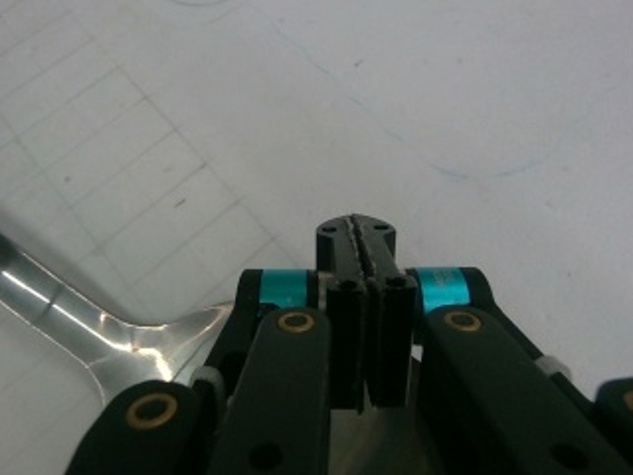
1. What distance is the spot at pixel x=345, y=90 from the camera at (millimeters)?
Roughly 166 mm.
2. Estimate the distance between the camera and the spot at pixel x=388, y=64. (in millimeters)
Roughly 170 mm.
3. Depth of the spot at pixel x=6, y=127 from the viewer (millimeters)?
Roughly 163 mm.
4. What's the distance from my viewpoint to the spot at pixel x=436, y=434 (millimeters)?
Roughly 69 mm.
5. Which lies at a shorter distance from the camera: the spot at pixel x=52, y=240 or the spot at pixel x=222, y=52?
The spot at pixel x=52, y=240.
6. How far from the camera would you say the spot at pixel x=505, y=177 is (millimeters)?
Roughly 155 mm.
